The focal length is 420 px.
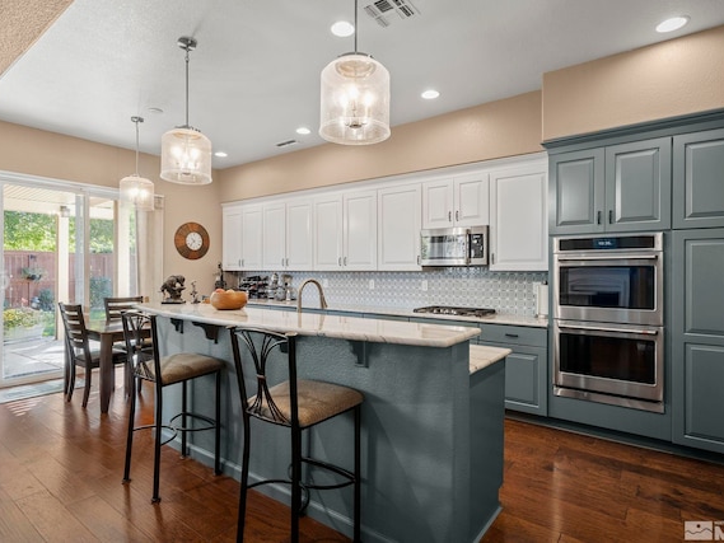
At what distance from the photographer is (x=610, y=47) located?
123 inches

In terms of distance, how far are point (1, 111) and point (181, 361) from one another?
3.76 meters

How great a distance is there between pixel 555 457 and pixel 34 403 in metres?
4.70

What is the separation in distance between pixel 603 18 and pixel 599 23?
6 cm

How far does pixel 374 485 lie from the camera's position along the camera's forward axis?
200cm

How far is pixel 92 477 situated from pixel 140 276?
3.55 m

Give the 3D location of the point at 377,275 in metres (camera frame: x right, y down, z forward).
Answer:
(0.19, 0.05, 5.25)

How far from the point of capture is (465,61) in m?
3.33

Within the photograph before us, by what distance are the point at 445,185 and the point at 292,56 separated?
1991mm

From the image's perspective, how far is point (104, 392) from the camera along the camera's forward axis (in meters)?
3.85

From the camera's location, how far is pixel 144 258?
5726 mm

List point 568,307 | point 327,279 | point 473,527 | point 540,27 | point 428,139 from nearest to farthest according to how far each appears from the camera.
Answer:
point 473,527 → point 540,27 → point 568,307 → point 428,139 → point 327,279

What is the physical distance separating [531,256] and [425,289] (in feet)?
4.33

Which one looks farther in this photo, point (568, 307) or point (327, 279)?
point (327, 279)

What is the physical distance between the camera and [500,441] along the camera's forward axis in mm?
2271

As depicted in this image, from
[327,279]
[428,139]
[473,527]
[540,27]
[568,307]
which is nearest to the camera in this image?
[473,527]

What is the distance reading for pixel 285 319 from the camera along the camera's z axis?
7.79 feet

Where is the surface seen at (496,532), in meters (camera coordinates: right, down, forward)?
(0.69, 1.33, 2.14)

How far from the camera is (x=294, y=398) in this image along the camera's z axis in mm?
1723

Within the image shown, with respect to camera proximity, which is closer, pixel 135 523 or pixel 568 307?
pixel 135 523

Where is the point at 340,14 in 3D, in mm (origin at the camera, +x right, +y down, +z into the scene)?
(-141, -1665, 2709)

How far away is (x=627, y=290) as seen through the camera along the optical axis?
3.18m

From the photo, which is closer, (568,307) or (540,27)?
(540,27)
